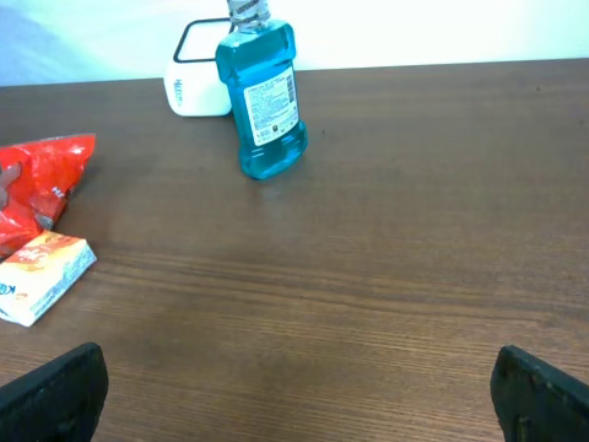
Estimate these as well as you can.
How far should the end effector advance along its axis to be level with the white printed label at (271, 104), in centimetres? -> 30.5 centimetres from the fingertips.
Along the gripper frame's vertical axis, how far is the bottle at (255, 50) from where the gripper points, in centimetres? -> The gripper should go 6.2 centimetres up.
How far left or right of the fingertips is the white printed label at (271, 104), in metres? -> 0.025 metres to the left, approximately.
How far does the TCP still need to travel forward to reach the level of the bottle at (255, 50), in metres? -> Looks like 0.287 metres.
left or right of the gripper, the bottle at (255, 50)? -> Left for the bottle at (255, 50).
